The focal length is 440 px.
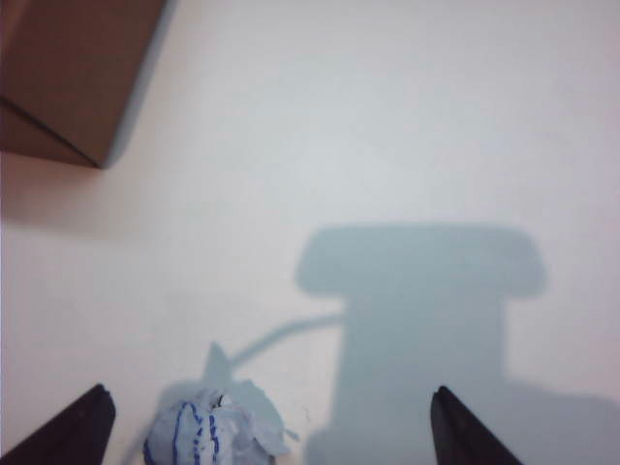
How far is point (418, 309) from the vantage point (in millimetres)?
154

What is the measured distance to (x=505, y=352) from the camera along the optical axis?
0.483ft

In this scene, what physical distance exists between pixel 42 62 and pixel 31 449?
115mm

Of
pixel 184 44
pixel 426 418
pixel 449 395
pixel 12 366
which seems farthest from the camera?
pixel 184 44

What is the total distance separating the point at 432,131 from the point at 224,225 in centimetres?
8.8

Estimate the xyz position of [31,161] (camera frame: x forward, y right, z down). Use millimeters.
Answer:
(188, -121, -30)

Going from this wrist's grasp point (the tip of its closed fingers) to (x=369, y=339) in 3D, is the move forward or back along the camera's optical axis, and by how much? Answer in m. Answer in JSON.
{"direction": "forward", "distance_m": 0.058}

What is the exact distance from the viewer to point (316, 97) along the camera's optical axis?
0.586 ft

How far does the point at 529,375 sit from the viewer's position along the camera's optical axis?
14.5 cm

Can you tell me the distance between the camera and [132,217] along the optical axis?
17.6 centimetres

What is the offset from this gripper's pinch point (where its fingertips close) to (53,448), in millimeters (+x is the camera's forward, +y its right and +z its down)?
(-21, -36, 0)

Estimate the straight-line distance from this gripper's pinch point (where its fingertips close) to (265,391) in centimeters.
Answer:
6.1

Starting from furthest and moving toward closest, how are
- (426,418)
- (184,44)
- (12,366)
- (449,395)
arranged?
(184,44), (12,366), (426,418), (449,395)

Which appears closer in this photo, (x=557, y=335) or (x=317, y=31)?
(x=557, y=335)

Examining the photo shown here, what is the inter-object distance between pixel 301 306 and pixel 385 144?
0.228 ft

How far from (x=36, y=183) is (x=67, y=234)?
0.029 m

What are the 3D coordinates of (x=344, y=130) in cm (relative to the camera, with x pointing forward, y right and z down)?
(17.4, 1.1, -4.0)

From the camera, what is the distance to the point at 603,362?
5.62 inches

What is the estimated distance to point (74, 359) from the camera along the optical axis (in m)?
0.165

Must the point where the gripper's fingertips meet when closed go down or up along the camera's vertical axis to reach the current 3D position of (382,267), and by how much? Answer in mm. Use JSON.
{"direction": "up", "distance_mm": 24}

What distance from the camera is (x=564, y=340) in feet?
0.478

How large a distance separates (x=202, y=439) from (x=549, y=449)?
0.107m

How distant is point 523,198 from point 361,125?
0.065 meters

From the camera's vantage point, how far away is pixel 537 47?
172mm

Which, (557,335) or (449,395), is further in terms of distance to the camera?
(557,335)

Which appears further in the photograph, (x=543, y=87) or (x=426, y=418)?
(x=543, y=87)

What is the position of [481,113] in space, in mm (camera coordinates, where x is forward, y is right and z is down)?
(168, 63, -45)
